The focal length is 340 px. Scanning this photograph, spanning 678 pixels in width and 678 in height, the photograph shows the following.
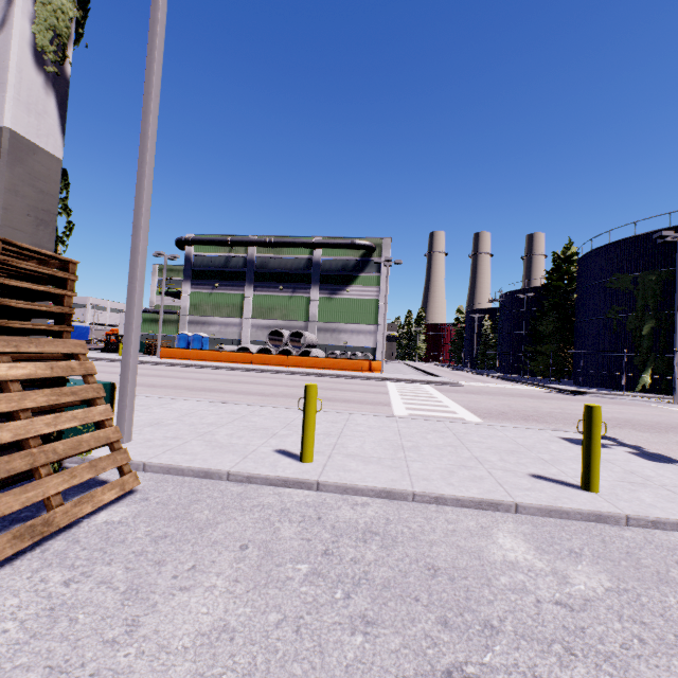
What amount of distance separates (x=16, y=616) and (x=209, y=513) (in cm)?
166

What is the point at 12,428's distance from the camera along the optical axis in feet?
10.2

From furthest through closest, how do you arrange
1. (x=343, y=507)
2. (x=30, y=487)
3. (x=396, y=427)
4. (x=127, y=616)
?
(x=396, y=427)
(x=343, y=507)
(x=30, y=487)
(x=127, y=616)

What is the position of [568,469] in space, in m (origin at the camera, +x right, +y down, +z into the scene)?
(3.80, 2.17, 5.61)

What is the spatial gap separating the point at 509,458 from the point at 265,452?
4.30m

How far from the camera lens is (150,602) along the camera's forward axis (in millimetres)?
2430

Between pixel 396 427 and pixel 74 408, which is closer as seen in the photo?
pixel 74 408

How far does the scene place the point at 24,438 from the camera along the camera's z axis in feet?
10.4

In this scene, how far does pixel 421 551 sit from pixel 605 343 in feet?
108

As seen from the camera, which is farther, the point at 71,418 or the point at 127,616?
the point at 71,418

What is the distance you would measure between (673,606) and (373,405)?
10413 millimetres

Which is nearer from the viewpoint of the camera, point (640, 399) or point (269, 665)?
point (269, 665)

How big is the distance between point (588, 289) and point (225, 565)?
36.8 meters

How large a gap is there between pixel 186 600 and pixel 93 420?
2470mm

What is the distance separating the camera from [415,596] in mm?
2645

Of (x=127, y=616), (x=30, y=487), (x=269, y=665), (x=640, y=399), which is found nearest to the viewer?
(x=269, y=665)

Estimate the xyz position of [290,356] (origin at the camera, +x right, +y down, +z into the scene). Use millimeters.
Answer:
(-4303, 1561, 30266)

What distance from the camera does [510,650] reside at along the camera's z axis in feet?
7.23

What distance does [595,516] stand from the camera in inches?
161

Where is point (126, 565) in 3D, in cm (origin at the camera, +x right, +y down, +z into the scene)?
(-176, 188, 281)

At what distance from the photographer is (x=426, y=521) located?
12.7 feet

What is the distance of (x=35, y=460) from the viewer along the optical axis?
317 centimetres

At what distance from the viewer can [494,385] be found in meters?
27.6
